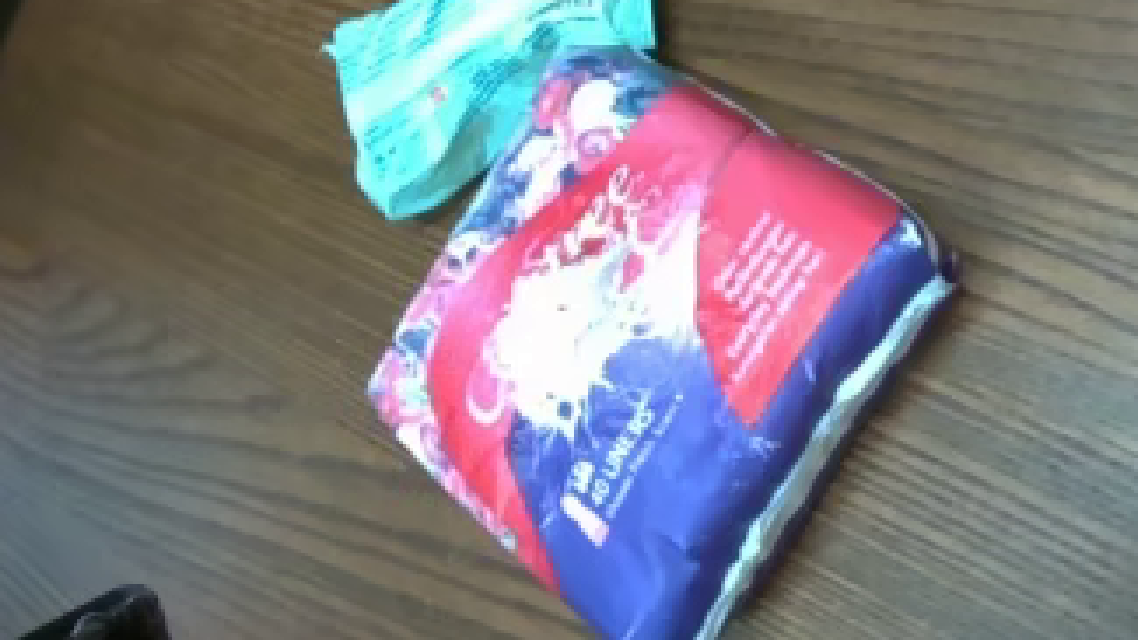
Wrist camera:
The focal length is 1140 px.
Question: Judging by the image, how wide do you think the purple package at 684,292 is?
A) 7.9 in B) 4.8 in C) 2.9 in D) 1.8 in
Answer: B)

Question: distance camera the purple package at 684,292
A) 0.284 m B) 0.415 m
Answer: A)

